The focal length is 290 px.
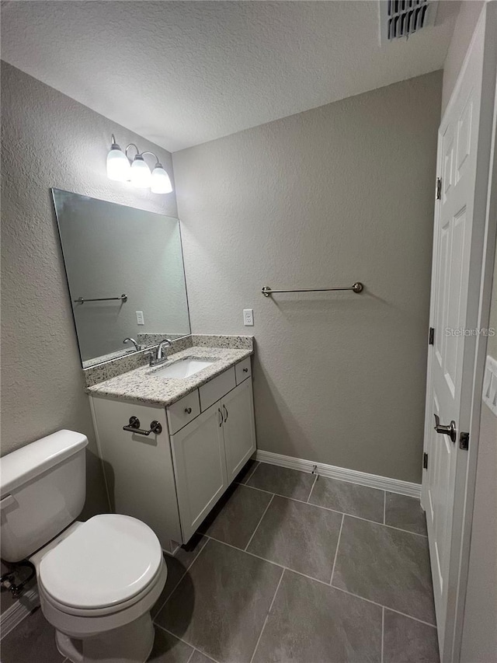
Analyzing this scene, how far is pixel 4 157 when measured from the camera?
1156mm

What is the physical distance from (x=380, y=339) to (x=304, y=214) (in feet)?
2.89

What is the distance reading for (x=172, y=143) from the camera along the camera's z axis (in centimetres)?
190

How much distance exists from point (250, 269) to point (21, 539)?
171 centimetres

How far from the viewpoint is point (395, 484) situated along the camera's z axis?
5.88 feet

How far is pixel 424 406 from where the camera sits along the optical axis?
1646mm

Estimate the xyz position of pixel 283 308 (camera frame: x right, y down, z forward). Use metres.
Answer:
(0.23, -0.15, 1.91)

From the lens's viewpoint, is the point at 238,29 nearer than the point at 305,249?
Yes

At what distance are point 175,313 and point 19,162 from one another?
1157mm

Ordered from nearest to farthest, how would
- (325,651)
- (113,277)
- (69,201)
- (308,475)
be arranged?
(325,651) → (69,201) → (113,277) → (308,475)

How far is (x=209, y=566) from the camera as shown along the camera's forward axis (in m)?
1.41

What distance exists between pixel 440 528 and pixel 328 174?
1.77m

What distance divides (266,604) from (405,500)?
102 cm

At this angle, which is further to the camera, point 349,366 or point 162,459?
point 349,366

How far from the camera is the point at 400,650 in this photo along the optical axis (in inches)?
41.2

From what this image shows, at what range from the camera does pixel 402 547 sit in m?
1.44

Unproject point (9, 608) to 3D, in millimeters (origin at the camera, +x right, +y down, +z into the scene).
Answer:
(-1001, 1159, 1199)

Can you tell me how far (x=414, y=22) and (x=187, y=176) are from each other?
4.64 ft

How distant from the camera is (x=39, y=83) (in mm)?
1266

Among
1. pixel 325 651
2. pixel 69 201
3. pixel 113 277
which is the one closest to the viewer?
pixel 325 651

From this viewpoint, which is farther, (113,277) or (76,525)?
(113,277)

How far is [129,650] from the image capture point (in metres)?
1.02

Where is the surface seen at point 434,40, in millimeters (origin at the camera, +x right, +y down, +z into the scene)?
(766, -1200, 1179)
